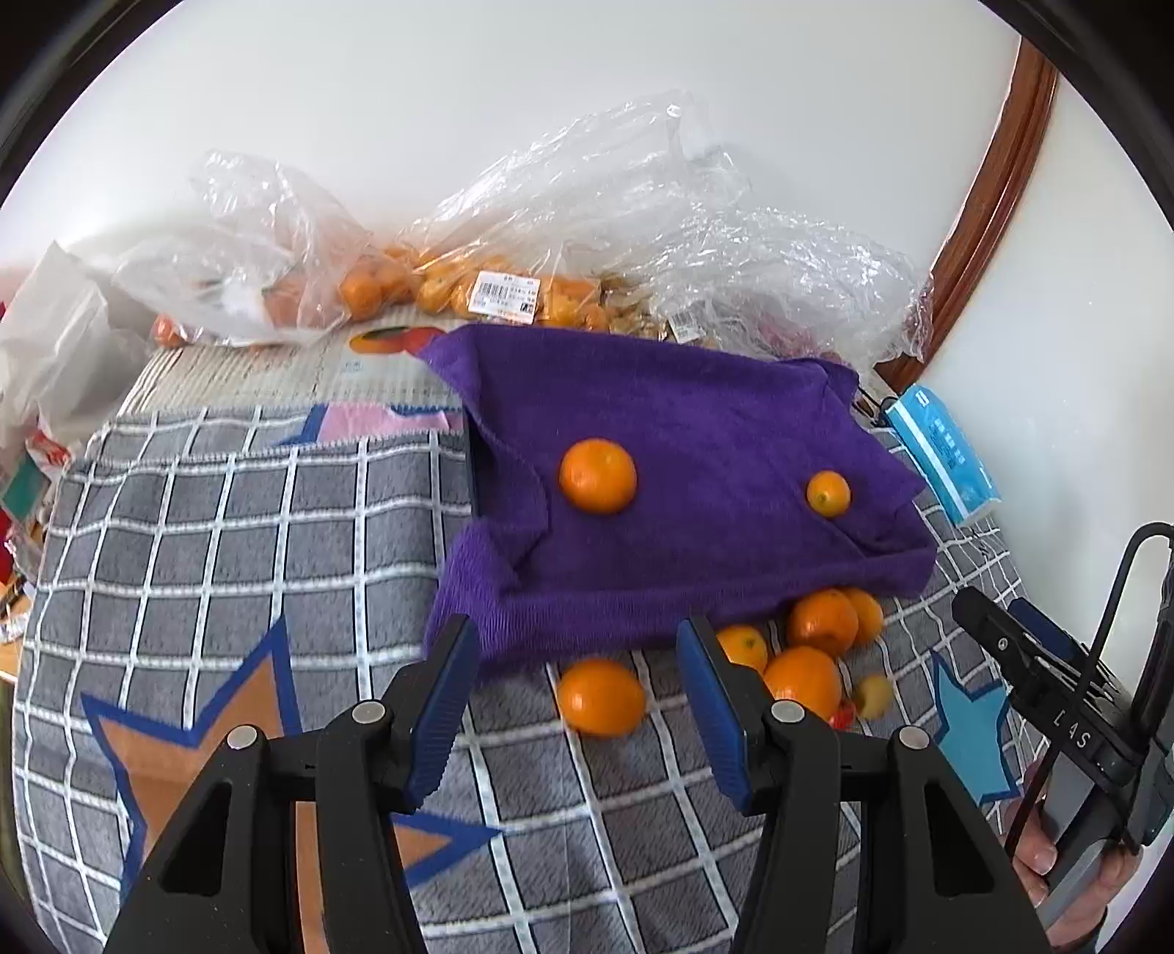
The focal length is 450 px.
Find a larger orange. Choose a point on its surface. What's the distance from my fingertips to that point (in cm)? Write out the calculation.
Where the fingertips would meet: at (579, 628), depth ≈ 13.1 cm
Larger orange: at (599, 475), depth ≈ 22.6 cm
Forward = object depth - fingertip depth = 22.6 - 13.1 = 9.5 cm
Right of the fingertips ≈ 1.0 cm
Down from the fingertips ≈ -5.2 cm
Straight-line distance = √(forward² + right² + down²) = √(9.5² + 1.0² + (-5.2)²) = 10.9 cm
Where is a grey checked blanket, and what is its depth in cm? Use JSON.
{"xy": [221, 529], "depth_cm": 18.1}
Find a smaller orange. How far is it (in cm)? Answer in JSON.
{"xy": [828, 494], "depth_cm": 28.0}
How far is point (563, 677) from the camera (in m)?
0.172
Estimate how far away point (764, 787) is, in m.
0.061
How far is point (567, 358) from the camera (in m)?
0.302
